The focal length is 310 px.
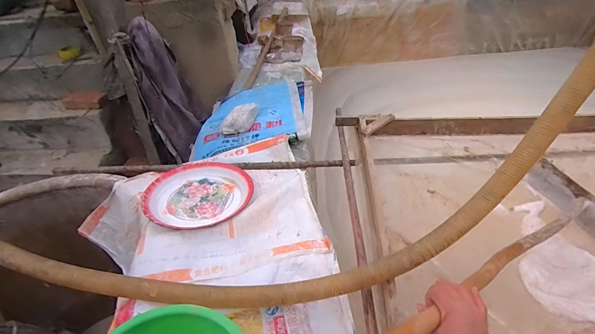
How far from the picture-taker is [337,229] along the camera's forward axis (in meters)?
1.617

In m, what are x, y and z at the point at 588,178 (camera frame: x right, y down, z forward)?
(1.053, 0.041, 1.111)

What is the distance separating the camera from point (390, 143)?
130.2 centimetres

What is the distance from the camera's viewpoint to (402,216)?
1046 mm

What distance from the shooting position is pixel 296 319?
787 mm

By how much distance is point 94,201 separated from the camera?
4.076 ft

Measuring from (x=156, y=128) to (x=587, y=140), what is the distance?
205.0cm

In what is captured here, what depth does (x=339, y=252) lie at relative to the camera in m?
1.549

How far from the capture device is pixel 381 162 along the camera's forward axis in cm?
120.7

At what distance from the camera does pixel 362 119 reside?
1.290 meters

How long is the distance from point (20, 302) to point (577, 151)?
7.694 ft

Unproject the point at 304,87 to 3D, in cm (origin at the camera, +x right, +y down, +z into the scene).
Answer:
(3.7, -42.5, 163.4)

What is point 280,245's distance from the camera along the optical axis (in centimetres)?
94.8

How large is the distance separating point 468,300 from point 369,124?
33.76 inches

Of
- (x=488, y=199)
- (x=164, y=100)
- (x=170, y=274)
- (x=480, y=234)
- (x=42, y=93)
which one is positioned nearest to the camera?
(x=488, y=199)

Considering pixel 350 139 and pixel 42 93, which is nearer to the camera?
pixel 350 139

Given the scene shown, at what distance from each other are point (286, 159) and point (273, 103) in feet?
1.495

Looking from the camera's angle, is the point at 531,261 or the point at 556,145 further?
the point at 556,145

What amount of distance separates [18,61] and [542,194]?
271.8 centimetres

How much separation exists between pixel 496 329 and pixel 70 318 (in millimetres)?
1732

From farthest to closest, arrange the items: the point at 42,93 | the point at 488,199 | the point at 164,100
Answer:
the point at 42,93, the point at 164,100, the point at 488,199

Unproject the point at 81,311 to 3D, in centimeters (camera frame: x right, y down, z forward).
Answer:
(-102.6, 69.0, 146.0)
